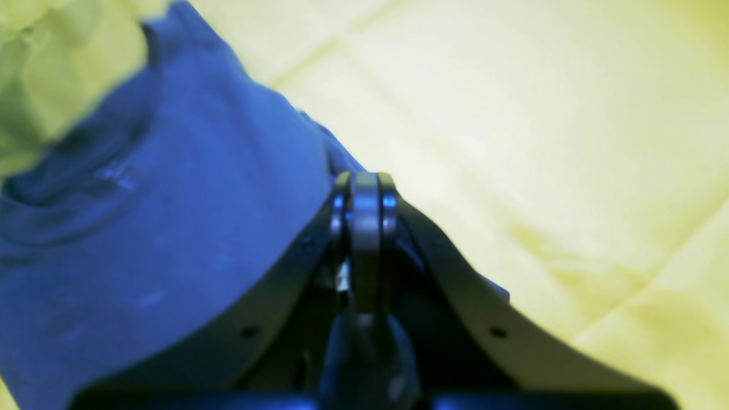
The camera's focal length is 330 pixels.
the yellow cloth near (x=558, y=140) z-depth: 0.204 metres.
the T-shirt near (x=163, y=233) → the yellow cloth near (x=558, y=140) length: 0.250 metres.
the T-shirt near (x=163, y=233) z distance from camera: 0.207 metres.
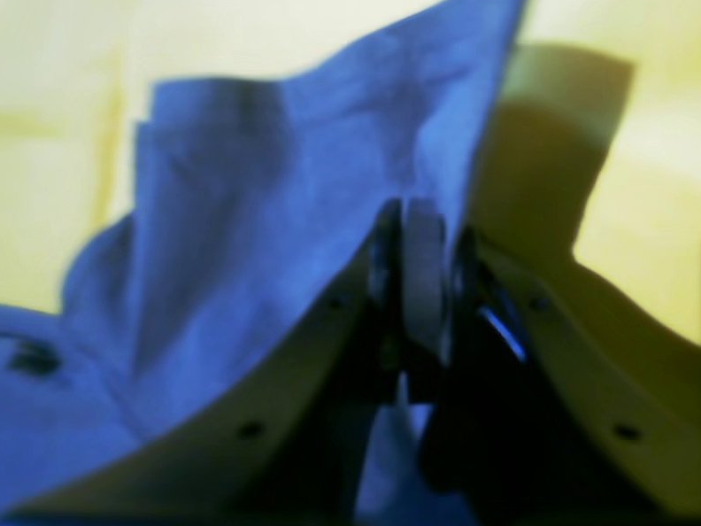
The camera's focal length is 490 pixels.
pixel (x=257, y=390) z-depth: 0.066 metres.
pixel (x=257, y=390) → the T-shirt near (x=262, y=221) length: 0.101 metres.
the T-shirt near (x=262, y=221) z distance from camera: 0.161 metres.
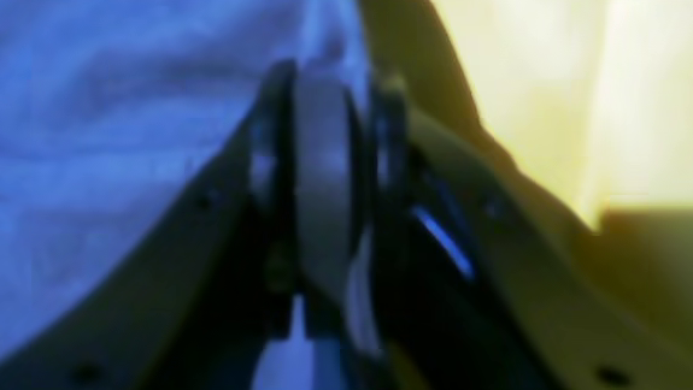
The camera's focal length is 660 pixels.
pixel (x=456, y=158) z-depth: 0.094 metres.
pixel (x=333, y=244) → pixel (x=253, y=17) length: 0.075 metres.
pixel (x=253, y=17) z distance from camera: 0.149 metres.
